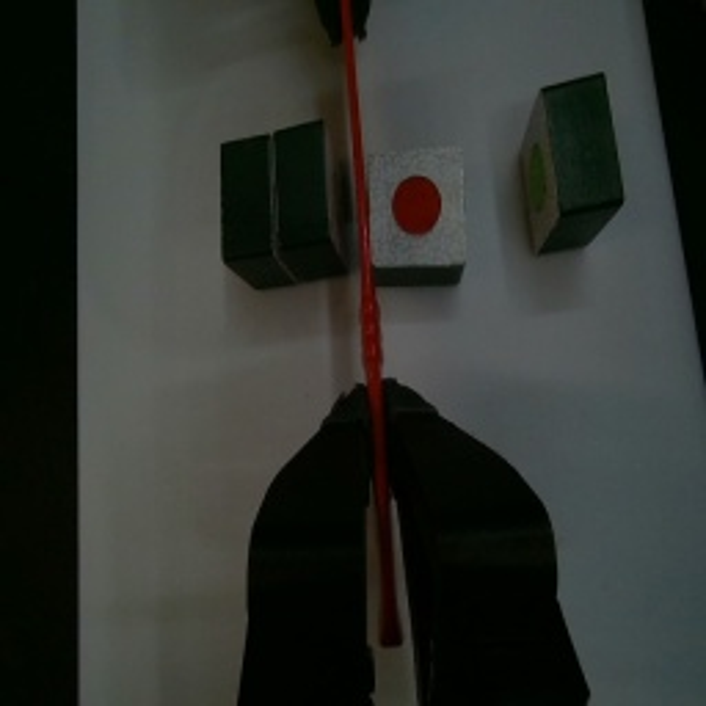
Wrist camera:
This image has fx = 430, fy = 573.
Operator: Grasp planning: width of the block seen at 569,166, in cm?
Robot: 3.5 cm
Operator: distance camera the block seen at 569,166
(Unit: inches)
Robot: 5.7 in
